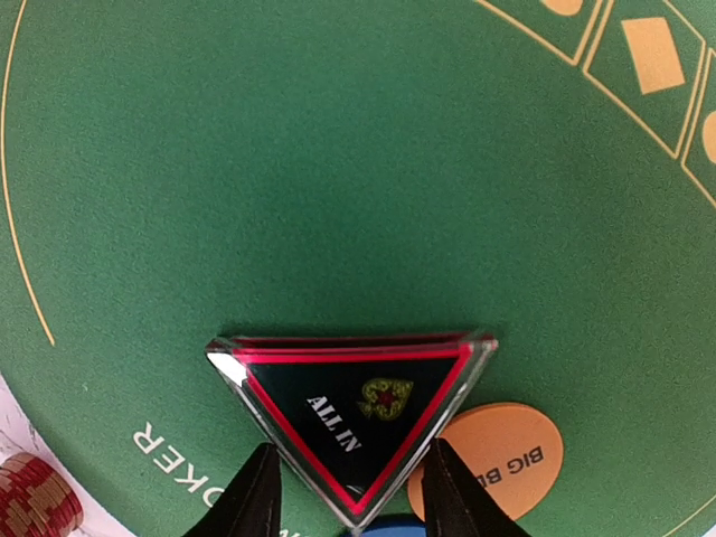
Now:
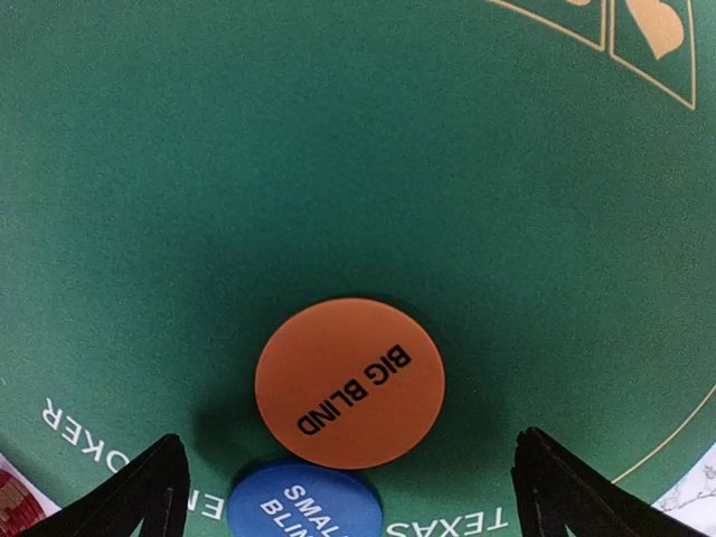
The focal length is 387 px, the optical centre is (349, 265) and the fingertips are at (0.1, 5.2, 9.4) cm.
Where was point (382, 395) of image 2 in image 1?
[513, 481]
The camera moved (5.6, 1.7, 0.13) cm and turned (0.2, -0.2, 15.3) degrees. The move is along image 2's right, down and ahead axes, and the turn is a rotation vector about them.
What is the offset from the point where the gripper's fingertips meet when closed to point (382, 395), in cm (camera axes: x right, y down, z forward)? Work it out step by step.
Match in image 1: (513, 481)
Lens distortion: too large to triangulate
Depth by eye ~ 9.5 cm
Right of the camera = (x - centre x) * depth / focal length = (382 - 349) * 9.5 / 387 = 0.8 cm
Down from the camera = (y - centre y) * depth / focal length = (395 - 265) * 9.5 / 387 = 3.2 cm
Offset = (right, down, depth) - fingertips = (0.8, 3.2, 9.5) - (0.1, 5.2, 9.4) = (0.7, -2.0, 0.1) cm
Is that point where the fingertips would close? maybe
